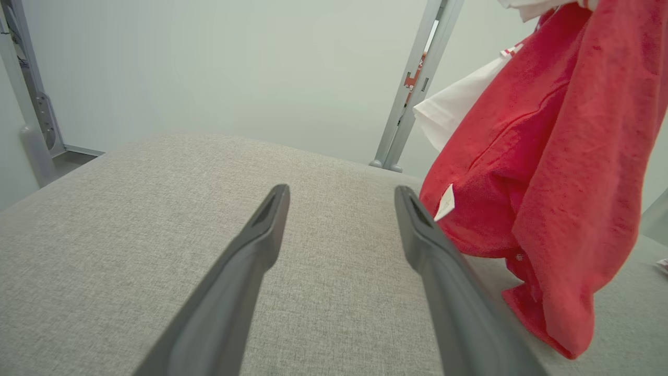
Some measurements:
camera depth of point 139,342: 158 millimeters.
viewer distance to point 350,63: 643 millimeters.
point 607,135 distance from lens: 148 millimeters.
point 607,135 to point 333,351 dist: 226 millimeters.
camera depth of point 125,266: 196 millimeters.
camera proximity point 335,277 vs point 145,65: Point 335,277.
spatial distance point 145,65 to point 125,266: 674 millimeters.
